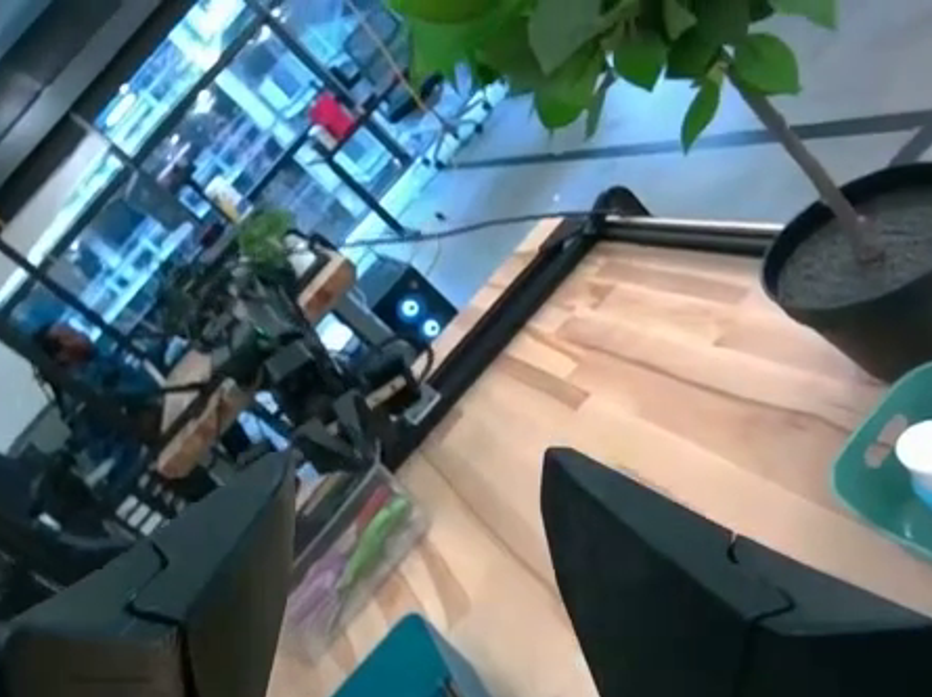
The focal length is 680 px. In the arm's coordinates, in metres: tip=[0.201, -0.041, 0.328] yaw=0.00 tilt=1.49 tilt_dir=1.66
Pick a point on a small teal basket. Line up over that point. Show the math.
Small teal basket: at (870, 480)
Going straight down, the gripper lands: below the image
Offset right in the image: about 0.066 m
Offset up in the image: about 0.218 m
Image right, in the arm's axes = (cos(yaw), sin(yaw)) = (cos(0.00), sin(0.00)) = (1.000, 0.000)
Image up, in the arm's axes = (-sin(yaw), cos(yaw)) = (0.000, 1.000)
Move = offset right * image right + offset up * image up = 0.066 * (1.000, 0.000) + 0.218 * (0.000, 1.000) = (0.066, 0.218) m
Target = tip + move = (0.201, -0.041) + (0.066, 0.218) = (0.267, 0.177) m
Distance to move = sqrt(0.066^2 + 0.218^2) = 0.228 m
Already lined up (within 0.02 m)? 0.228 >= 0.02, so no
